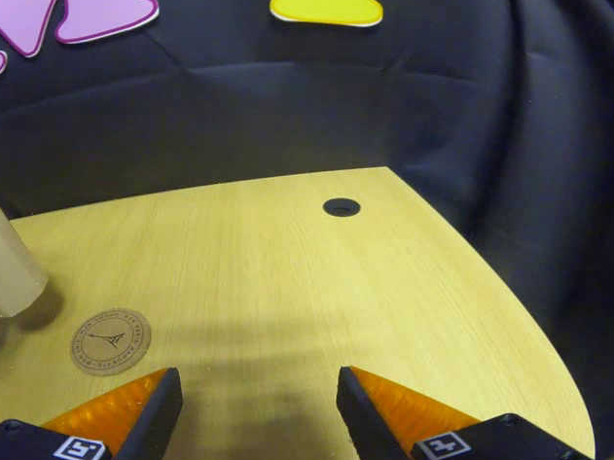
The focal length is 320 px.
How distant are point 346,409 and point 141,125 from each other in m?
0.480

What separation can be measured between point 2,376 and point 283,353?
305mm

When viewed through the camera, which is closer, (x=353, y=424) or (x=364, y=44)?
(x=353, y=424)

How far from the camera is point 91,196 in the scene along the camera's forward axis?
474 millimetres

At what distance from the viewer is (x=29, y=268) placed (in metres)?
0.214

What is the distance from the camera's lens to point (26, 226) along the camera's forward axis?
427mm

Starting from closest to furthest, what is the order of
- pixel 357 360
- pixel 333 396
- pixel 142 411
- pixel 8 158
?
pixel 142 411 < pixel 333 396 < pixel 357 360 < pixel 8 158

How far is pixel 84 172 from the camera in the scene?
0.433m

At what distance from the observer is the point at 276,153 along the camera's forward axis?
0.506 meters

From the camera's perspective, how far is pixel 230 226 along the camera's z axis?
417 mm

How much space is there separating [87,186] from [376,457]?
0.590 m

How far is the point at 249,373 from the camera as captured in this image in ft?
0.741

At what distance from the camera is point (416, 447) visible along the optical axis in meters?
0.070

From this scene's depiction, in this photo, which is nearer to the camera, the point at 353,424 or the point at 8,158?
the point at 353,424

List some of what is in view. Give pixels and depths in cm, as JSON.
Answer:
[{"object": "round brown coaster", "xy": [111, 341], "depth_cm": 24.3}, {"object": "yellow wooden table", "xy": [303, 289], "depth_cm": 31.4}]

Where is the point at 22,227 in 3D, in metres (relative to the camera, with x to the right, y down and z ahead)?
(-0.549, -0.013, 0.424)

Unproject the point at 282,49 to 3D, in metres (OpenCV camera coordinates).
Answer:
(-0.020, -0.294, 0.379)

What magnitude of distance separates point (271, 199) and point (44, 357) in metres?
0.394
